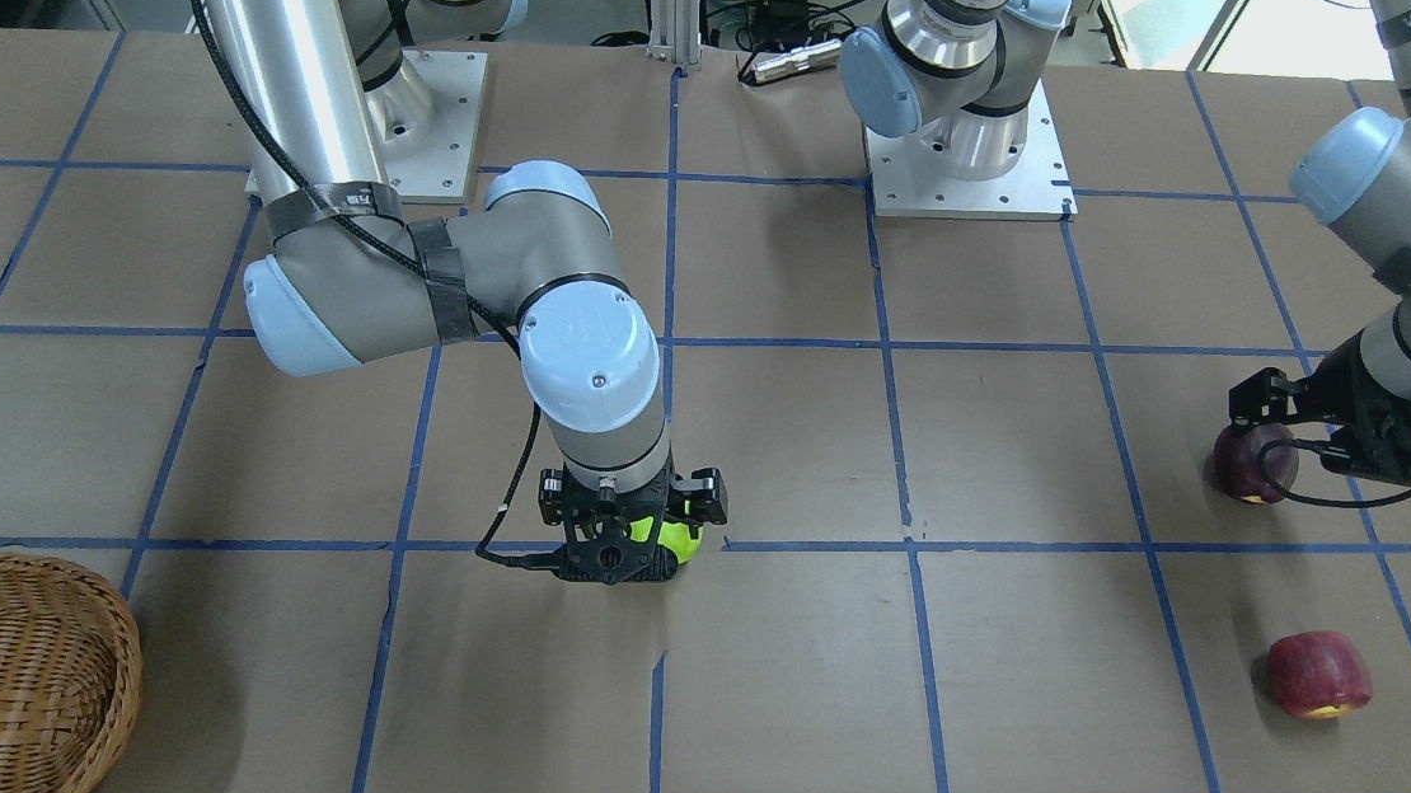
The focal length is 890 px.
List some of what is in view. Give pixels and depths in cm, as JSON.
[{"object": "silver flashlight", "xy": [796, 60], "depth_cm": 117.2}, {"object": "bright red apple", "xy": [1318, 675], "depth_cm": 75.5}, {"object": "wicker basket", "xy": [32, 671], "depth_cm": 75.2}]
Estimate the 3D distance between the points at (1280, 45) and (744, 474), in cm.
247.3
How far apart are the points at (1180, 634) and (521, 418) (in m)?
0.675
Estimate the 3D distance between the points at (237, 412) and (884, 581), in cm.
67.3
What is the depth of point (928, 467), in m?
0.909
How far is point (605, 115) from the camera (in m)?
1.145
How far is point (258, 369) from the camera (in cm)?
93.3
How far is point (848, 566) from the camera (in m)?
0.854
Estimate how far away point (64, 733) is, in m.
0.729
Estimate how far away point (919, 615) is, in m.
0.832
